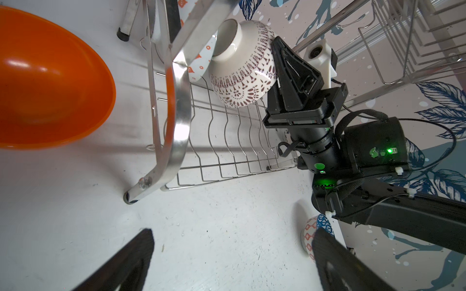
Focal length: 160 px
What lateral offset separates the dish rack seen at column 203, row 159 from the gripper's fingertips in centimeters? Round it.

Left by 5cm

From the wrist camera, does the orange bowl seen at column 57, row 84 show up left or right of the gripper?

Left

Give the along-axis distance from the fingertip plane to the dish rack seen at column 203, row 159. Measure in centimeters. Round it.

Roughly 18cm

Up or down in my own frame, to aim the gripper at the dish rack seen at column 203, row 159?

Down

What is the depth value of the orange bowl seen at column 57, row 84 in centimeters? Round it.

Roughly 16cm

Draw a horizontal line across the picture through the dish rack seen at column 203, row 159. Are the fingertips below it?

Yes

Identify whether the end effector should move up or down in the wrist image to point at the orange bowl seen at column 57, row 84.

Up

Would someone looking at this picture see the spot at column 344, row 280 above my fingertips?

No

